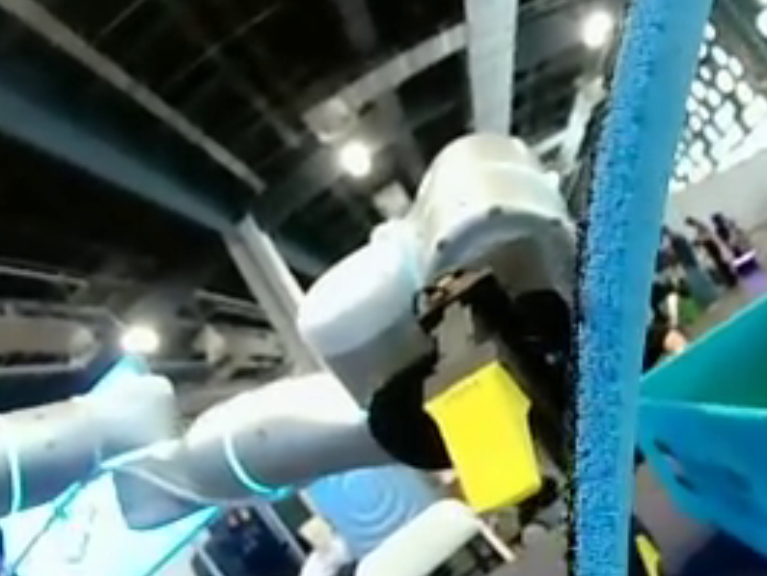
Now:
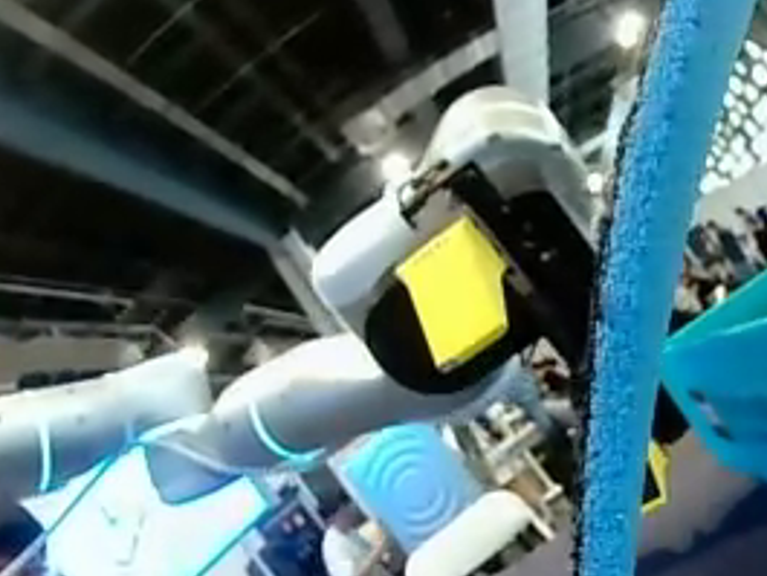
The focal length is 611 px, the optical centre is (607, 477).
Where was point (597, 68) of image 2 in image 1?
[562, 66]
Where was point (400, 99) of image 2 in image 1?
[363, 89]
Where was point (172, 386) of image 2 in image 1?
[141, 409]
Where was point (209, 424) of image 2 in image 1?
[180, 452]
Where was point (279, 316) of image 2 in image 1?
[230, 303]
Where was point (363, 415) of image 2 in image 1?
[340, 457]
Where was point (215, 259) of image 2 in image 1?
[170, 242]
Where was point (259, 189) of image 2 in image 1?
[218, 173]
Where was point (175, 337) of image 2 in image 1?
[125, 320]
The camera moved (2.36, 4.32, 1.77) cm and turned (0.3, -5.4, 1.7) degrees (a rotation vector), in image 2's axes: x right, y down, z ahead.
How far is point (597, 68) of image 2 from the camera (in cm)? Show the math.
In image 1: (562, 66)
Lens distortion: too large to triangulate
Depth ≈ 663.0 cm
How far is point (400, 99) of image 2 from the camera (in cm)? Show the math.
In image 1: (363, 89)
Lens distortion: too large to triangulate
Depth ≈ 543.8 cm
